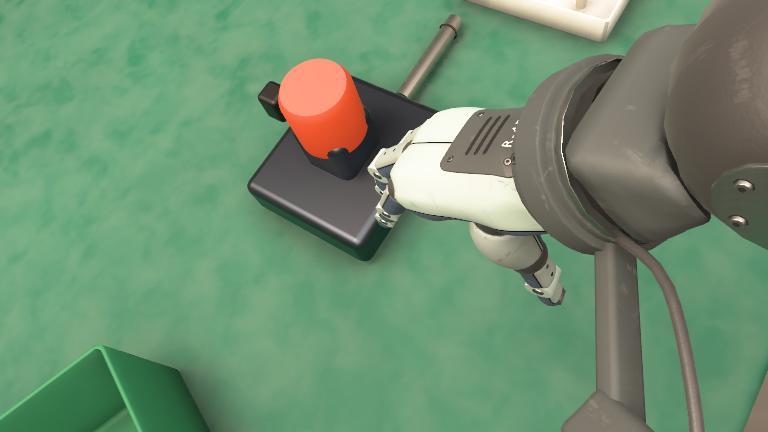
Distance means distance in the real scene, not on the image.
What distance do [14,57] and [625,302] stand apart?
919 mm

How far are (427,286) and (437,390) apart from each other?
98 mm

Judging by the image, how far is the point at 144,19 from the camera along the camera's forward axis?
2.585 feet

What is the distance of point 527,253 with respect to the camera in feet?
0.778

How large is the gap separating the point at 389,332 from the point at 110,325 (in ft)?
0.992

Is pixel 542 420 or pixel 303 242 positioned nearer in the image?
pixel 542 420

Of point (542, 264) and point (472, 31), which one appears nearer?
point (542, 264)

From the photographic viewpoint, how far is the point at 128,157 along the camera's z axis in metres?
0.688

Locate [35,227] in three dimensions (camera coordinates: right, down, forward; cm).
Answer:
(-41.7, 1.4, 67.1)

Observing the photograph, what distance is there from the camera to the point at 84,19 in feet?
2.669

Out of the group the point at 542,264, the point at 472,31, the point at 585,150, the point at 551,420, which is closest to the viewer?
the point at 585,150

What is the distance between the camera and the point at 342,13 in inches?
28.25

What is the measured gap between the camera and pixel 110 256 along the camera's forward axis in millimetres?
632

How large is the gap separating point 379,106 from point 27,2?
642 millimetres

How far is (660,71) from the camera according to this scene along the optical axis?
15.3 centimetres

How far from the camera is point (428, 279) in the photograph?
547 millimetres

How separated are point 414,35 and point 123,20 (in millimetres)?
427

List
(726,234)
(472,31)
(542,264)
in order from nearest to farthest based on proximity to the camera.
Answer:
(542,264) < (726,234) < (472,31)

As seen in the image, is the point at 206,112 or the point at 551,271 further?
the point at 206,112

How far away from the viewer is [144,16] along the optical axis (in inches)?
31.12

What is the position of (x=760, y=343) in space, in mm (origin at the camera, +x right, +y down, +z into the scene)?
(314, 106, 467)

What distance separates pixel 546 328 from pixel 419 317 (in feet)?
0.382

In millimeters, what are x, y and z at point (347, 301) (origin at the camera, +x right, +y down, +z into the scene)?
(-36, 85, 554)
